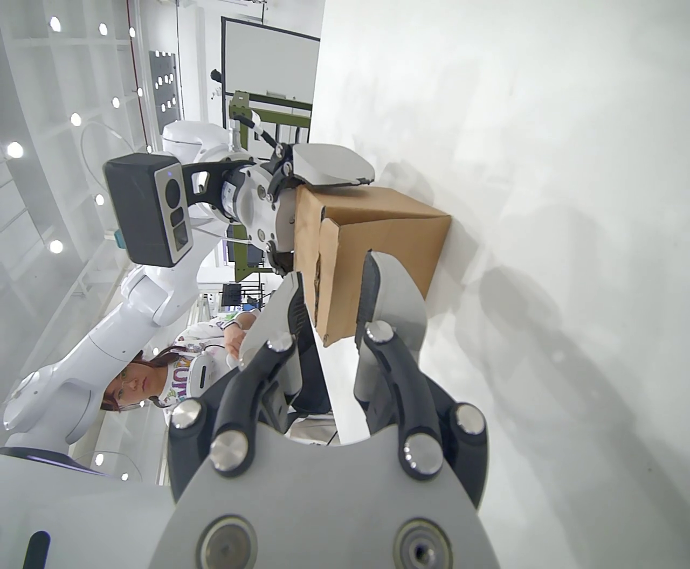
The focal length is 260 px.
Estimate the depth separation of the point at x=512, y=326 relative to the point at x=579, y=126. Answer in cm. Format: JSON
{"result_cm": 3.0}
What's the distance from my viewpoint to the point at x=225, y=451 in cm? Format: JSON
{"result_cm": 5.3}
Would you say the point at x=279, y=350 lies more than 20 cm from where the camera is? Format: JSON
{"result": false}
